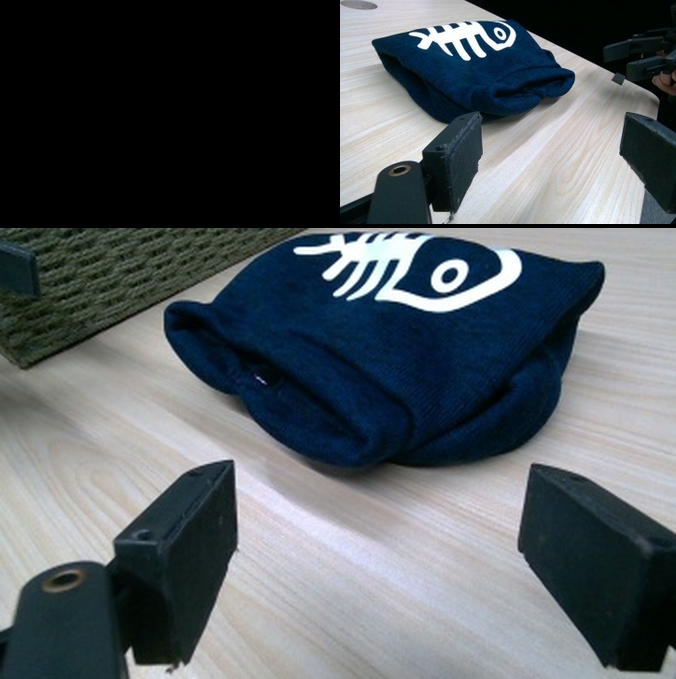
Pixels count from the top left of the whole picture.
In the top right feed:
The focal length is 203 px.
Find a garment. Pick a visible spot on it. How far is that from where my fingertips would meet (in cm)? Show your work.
Where the fingertips would meet: at (551, 125), depth ≈ 11.4 cm
Garment: at (472, 70), depth ≈ 21.9 cm
Forward = object depth - fingertip depth = 21.9 - 11.4 = 10.5 cm
Right of the fingertips ≈ -7.7 cm
Down from the fingertips ≈ -5.3 cm
Distance = √(forward² + right² + down²) = √(10.5² + (-7.7)² + (-5.3)²) = 14.1 cm
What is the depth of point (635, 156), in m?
0.09
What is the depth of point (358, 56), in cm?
24.3
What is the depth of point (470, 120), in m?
0.09
